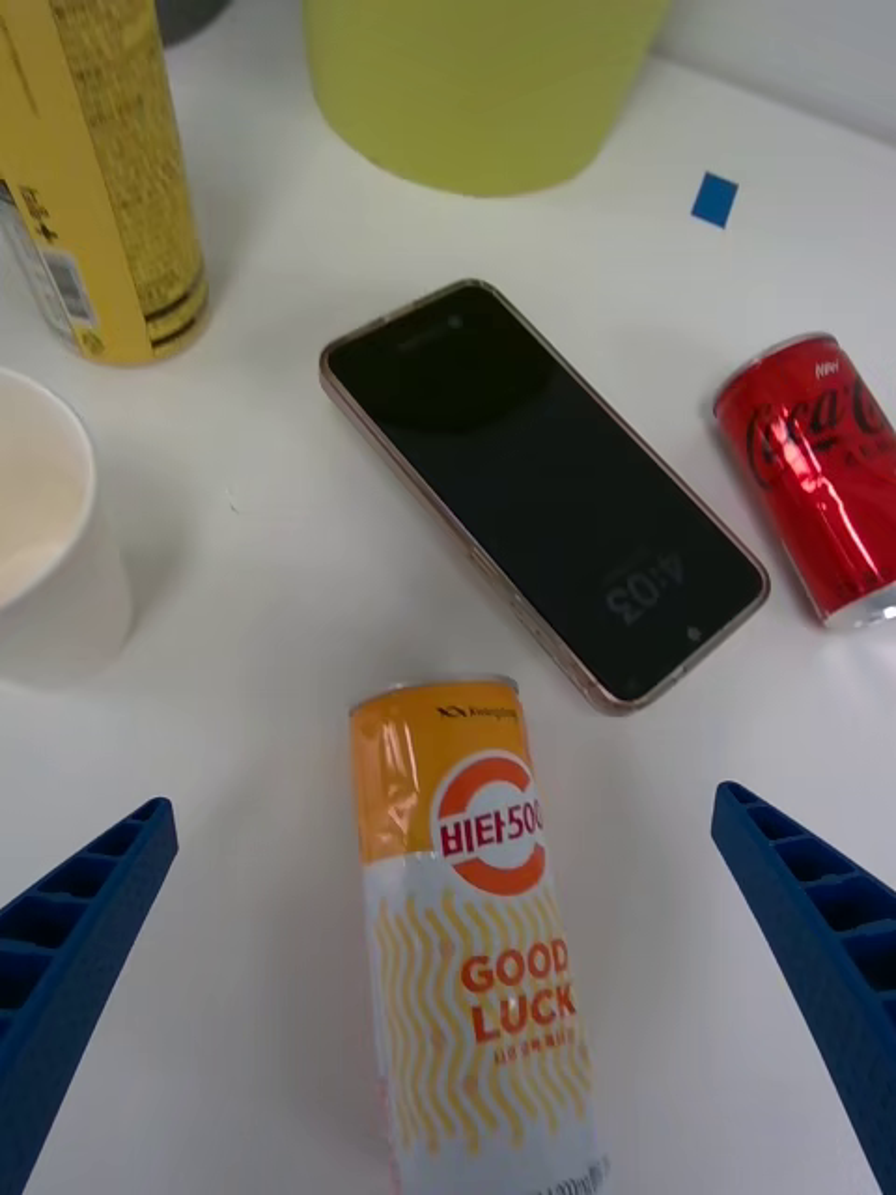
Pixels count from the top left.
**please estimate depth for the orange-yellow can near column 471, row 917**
About 17.6 centimeters from the camera.

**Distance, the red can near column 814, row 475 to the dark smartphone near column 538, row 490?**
They're about 10.5 centimeters apart.

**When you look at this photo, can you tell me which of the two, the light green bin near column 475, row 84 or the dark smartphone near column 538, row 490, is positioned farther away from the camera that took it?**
I'd go with the light green bin.

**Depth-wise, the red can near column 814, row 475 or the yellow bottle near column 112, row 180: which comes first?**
The yellow bottle is nearer the lens.

